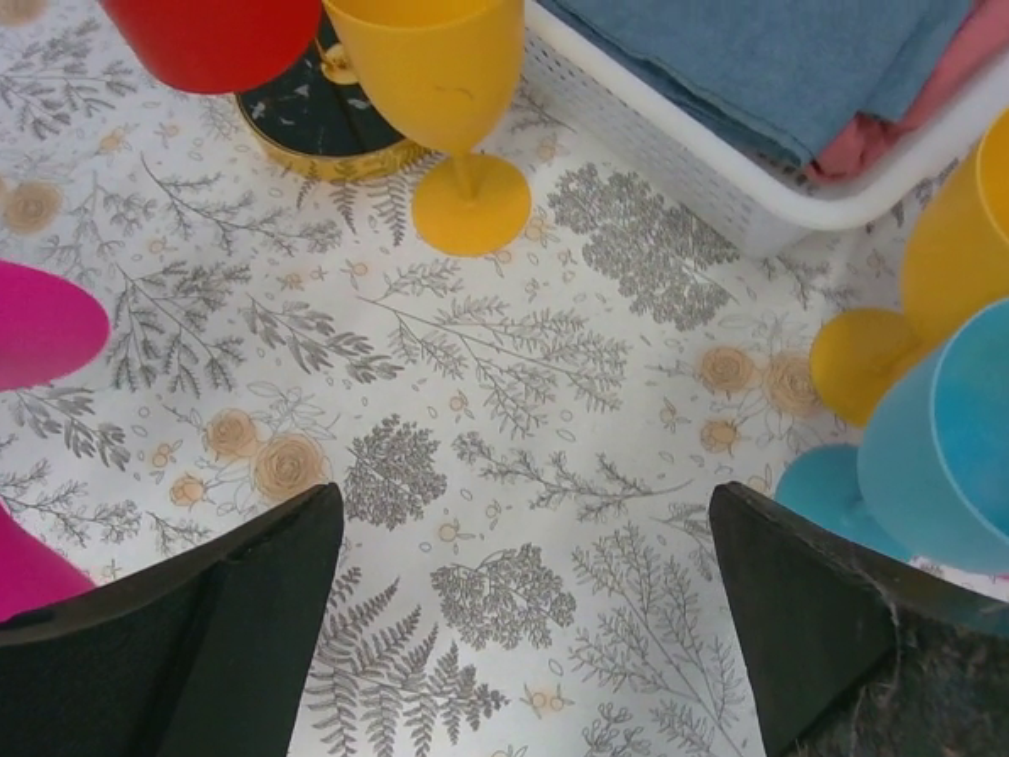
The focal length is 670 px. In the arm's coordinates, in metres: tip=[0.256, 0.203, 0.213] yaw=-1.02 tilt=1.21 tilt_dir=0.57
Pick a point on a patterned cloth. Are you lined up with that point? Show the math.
Patterned cloth: pixel (527, 414)
Spot straight below the gripper: (554, 579)
Gap right in the image ≈ -0.015 m
Gap up in the image ≈ 0.089 m
Image right, in the arm's axes = (cos(yaw), sin(yaw)) = (cos(-1.02), sin(-1.02)) = (0.523, -0.852)
Image up, in the arm's axes = (-sin(yaw), cos(yaw)) = (0.852, 0.523)
Move = gap right × image right + gap up × image up = -0.015 × (0.523, -0.852) + 0.089 × (0.852, 0.523) = (0.068, 0.059) m
Target = tip + move = (0.256, 0.203) + (0.068, 0.059) = (0.324, 0.262) m
Distance to move = √(0.068² + 0.059²) = 0.090 m
Lined up (within 0.02 m)? 0.090 ≥ 0.02, so no
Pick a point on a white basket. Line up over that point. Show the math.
White basket: pixel (764, 207)
Spot straight below the gripper: (554, 579)
Gap right in the image ≈ 0.096 m
Gap up in the image ≈ 0.148 m
Image right, in the arm's axes = (cos(yaw), sin(yaw)) = (cos(-1.02), sin(-1.02)) = (0.523, -0.852)
Image up, in the arm's axes = (-sin(yaw), cos(yaw)) = (0.852, 0.523)
Move = gap right × image right + gap up × image up = 0.096 × (0.523, -0.852) + 0.148 × (0.852, 0.523) = (0.176, -0.004) m
Target = tip + move = (0.256, 0.203) + (0.176, -0.004) = (0.432, 0.199) m
Distance to move = √(0.176² + (-0.004)²) = 0.176 m
Already lined up (within 0.02 m)? 0.176 ≥ 0.02, so no
